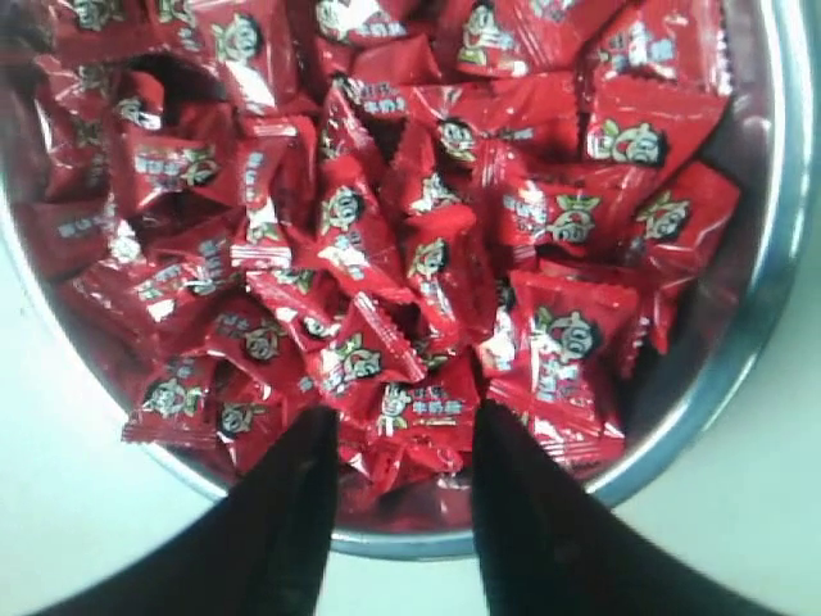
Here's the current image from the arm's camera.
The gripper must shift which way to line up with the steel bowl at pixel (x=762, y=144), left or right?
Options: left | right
right
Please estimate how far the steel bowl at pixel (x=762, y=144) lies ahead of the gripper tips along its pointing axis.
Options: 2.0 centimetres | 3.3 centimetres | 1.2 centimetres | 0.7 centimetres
3.3 centimetres
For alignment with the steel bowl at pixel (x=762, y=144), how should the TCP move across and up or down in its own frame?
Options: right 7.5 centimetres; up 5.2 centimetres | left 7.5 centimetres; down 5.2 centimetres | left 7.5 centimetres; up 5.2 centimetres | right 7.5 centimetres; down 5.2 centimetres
right 7.5 centimetres; up 5.2 centimetres
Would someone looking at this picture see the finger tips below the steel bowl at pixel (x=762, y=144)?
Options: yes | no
yes
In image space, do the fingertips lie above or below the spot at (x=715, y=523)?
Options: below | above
above
